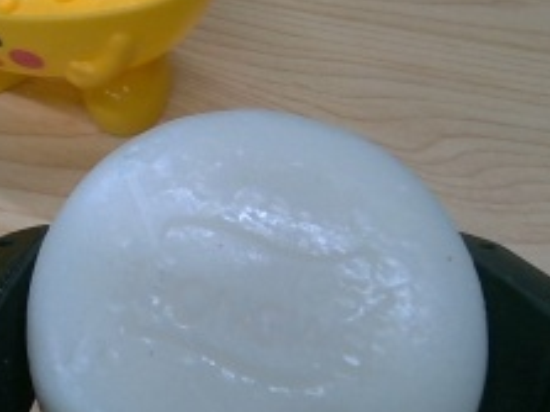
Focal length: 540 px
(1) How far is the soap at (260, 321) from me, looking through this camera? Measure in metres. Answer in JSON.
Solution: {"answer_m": 0.068}
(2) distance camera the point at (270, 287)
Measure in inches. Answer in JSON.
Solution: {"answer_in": 2.7}
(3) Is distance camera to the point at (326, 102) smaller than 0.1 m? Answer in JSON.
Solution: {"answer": false}
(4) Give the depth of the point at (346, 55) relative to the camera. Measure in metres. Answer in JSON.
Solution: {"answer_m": 0.206}
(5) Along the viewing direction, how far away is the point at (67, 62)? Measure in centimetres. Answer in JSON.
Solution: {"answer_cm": 14.7}
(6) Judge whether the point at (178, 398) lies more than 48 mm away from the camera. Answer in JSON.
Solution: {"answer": true}
